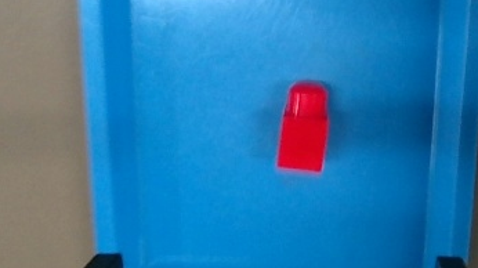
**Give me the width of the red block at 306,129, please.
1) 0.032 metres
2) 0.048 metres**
1

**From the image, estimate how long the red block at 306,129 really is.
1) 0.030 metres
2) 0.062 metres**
2

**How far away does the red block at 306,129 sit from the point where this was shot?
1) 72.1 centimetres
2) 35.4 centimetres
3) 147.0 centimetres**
2

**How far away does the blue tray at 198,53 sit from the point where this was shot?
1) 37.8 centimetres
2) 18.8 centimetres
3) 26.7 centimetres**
1

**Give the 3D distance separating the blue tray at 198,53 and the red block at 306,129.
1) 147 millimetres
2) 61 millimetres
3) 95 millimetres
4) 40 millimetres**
3

